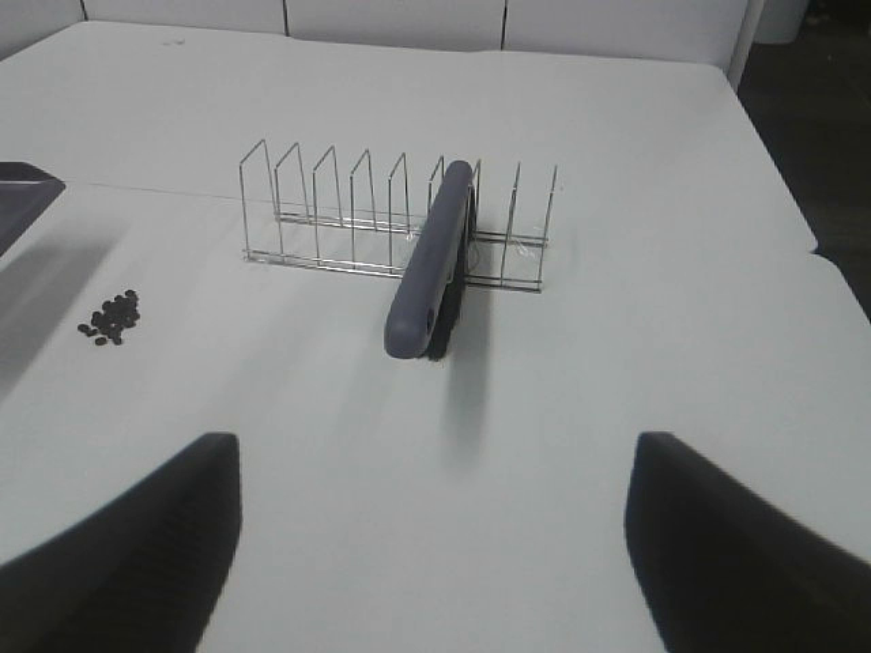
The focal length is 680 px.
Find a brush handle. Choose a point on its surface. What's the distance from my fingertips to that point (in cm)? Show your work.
Where the fingertips would meet: pixel (436, 479), depth ~ 12.0 cm
Brush handle: pixel (413, 316), depth ~ 41.2 cm
Forward = object depth - fingertip depth = 41.2 - 12.0 = 29.2 cm
Right of the fingertips ~ -1.4 cm
Down from the fingertips ~ -2.3 cm
Straight-line distance = sqrt(forward**2 + right**2 + down**2) = sqrt(29.2**2 + (-1.4)**2 + (-2.3)**2) = 29.3 cm
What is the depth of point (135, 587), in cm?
8.0
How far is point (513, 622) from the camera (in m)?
0.40
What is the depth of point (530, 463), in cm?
49.3
